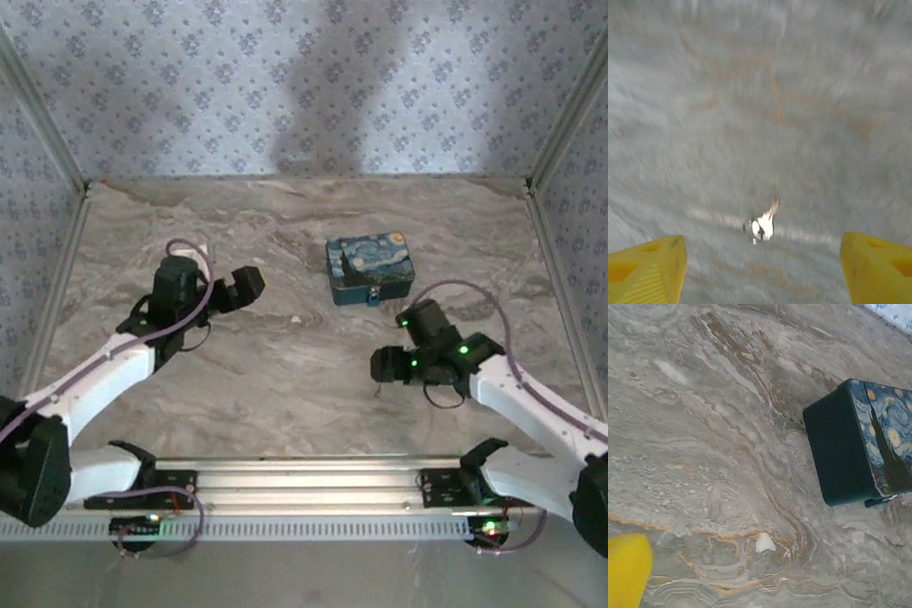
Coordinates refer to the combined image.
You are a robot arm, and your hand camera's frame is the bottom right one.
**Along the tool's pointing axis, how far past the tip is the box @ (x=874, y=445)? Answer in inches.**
About 7.8 inches.

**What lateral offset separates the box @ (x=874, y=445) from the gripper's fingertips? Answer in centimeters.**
Should be 8.4 centimeters right.

